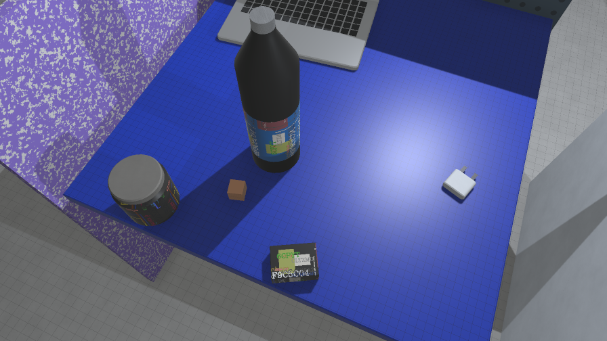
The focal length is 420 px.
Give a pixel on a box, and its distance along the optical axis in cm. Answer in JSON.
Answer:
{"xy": [294, 262], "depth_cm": 63.7}

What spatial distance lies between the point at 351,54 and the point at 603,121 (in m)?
0.723

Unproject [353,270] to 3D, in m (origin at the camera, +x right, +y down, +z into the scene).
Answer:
(0.080, 0.158, 0.660)

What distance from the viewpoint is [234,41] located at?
0.889 metres

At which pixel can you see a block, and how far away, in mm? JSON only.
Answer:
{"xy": [236, 189], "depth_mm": 699}

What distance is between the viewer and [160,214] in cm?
66.9

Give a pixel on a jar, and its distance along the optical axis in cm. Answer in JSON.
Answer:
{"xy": [143, 189], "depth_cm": 61.9}

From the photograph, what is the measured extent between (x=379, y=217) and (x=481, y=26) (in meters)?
0.527

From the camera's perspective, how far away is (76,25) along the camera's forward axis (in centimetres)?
68.0

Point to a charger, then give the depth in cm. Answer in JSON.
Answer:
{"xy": [460, 183], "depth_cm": 71.9}

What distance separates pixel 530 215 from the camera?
134.6 cm

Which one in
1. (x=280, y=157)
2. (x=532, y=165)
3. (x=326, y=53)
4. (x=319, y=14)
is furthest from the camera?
(x=532, y=165)

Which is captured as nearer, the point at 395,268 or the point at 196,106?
the point at 395,268

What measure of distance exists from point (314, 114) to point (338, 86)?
84mm

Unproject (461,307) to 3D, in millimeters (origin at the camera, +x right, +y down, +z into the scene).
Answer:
(239, 208, 633)

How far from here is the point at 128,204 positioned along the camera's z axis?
62.5cm

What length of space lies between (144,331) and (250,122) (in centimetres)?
89.8

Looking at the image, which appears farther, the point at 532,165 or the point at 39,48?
the point at 532,165

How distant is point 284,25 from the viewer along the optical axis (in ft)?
2.974

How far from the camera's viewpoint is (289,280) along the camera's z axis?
2.104ft

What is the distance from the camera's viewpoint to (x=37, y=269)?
131.2 centimetres
